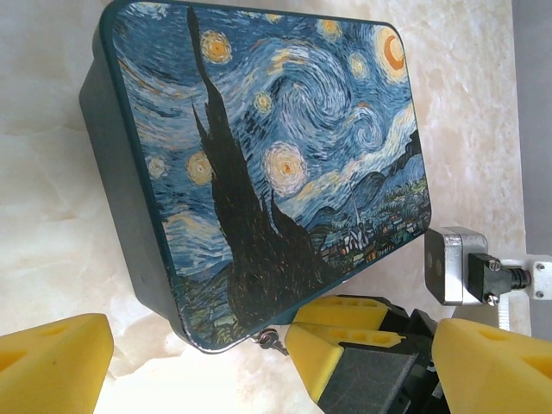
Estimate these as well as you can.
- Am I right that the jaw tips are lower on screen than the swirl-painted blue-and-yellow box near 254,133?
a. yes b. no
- a. yes
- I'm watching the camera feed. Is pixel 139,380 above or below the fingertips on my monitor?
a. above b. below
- b. below
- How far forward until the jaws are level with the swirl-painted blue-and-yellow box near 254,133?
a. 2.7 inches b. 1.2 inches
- a. 2.7 inches
